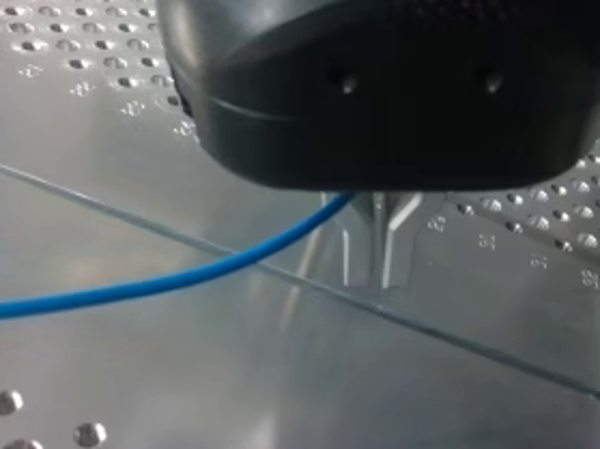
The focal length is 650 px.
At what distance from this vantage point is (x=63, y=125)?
0.228m

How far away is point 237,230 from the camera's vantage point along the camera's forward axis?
0.686 feet

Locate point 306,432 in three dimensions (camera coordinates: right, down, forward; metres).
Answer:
(0.002, 0.051, 0.160)

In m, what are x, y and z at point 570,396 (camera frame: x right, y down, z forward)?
(0.080, 0.051, 0.190)

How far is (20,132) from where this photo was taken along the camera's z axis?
22.0 cm

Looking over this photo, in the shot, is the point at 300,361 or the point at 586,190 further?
the point at 586,190

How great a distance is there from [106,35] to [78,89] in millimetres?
46

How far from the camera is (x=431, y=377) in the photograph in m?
0.183

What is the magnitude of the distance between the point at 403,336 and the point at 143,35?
0.180 m

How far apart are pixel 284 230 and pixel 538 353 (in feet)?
0.292

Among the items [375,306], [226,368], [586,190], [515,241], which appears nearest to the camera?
[226,368]

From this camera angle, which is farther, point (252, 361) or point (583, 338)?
point (583, 338)

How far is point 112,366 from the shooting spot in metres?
0.161

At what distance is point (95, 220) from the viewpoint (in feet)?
0.648

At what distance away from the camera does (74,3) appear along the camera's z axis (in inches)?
11.62

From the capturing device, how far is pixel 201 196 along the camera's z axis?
0.713 feet

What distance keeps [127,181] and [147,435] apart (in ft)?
0.300

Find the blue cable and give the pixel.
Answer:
[134, 286]
